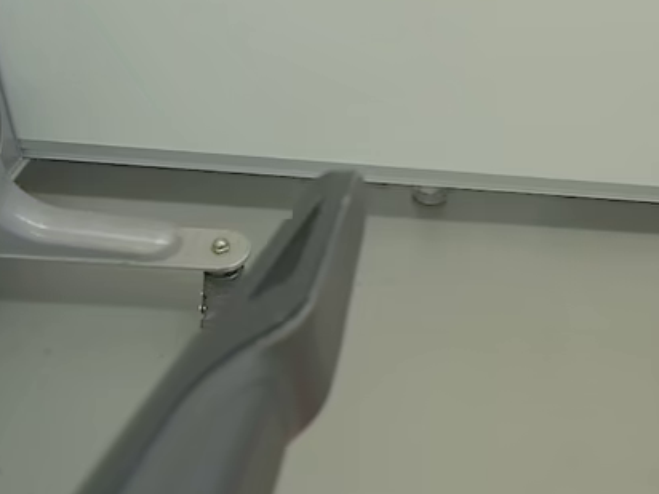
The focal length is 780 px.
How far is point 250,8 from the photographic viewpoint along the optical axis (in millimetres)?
697

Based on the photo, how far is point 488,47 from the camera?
0.689 meters

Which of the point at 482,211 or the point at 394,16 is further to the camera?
the point at 482,211

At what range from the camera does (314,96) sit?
74.6 centimetres

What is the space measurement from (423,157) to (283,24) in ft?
0.607

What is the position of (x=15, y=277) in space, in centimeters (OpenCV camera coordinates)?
(-28.1, 2.7, 78.3)

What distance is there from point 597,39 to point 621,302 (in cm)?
27.1

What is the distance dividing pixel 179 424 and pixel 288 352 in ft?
0.050

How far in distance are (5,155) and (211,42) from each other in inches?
9.41

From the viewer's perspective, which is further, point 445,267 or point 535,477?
point 445,267

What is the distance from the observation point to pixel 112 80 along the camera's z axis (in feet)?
2.502

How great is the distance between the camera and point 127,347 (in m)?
0.735

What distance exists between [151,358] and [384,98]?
12.29 inches

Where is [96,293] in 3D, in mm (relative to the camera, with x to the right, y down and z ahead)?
(-208, 42, 776)

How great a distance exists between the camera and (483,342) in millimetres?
727

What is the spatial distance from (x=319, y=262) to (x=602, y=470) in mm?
594

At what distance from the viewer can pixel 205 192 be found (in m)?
0.883

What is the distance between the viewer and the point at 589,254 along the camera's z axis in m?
0.816

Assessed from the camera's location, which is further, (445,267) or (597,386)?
(445,267)

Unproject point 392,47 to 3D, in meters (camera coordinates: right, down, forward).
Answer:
(0.057, -0.181, 0.702)

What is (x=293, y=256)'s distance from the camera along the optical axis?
4.00 inches
